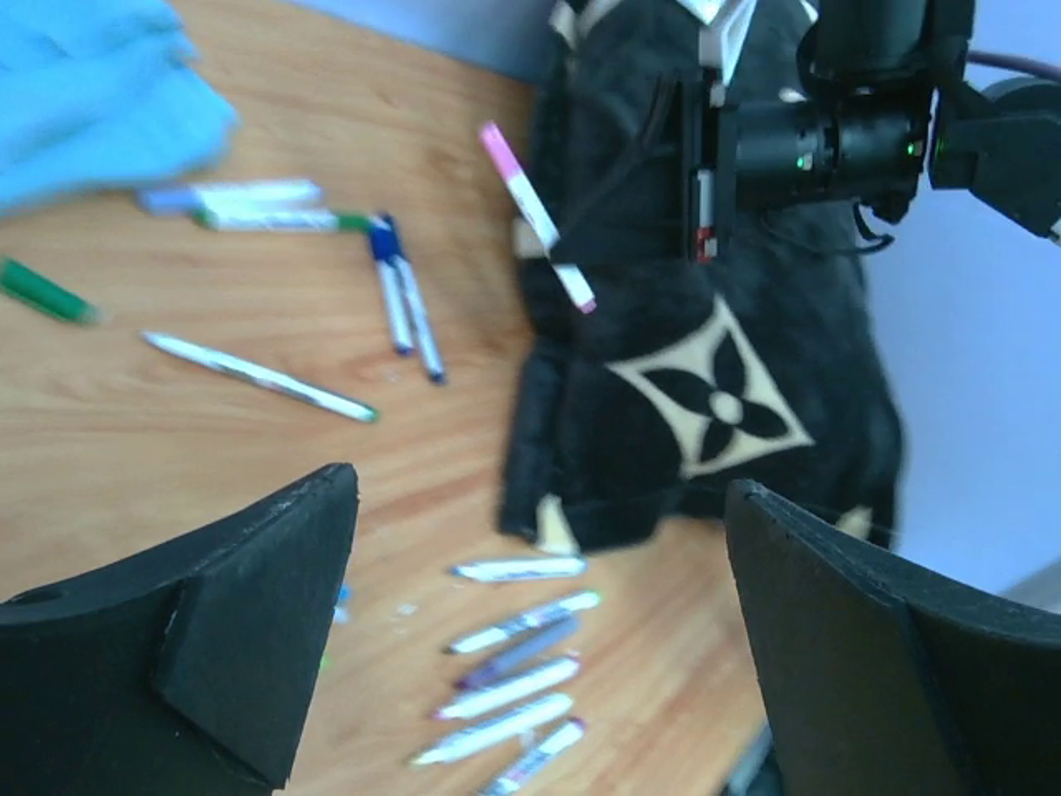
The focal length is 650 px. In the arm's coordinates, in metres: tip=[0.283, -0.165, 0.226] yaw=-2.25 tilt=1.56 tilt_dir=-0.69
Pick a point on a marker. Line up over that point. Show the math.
Marker: pixel (271, 380)
Spot straight below the gripper: (215, 683)
Gap right in the picture ≈ -0.025 m (measured in the arm's xy plane; from this camera angle, the point appears right of the landing spot)
Gap up in the picture ≈ 0.155 m
Picture right, in the arm's axes = (cos(yaw), sin(yaw)) = (cos(-2.25), sin(-2.25)) = (-0.628, -0.778)
Picture up, in the arm's axes = (-sin(yaw), cos(yaw)) = (0.778, -0.628)
Move = gap right · picture right + gap up · picture up = -0.025 · (-0.628, -0.778) + 0.155 · (0.778, -0.628) = (0.136, -0.078) m
Goal = tip + move = (0.283, -0.165) + (0.136, -0.078) = (0.419, -0.243) m
Length of the move = √(0.136² + (-0.078)²) = 0.157 m
Lined up already (within 0.02 m)? 0.157 ≥ 0.02, so no
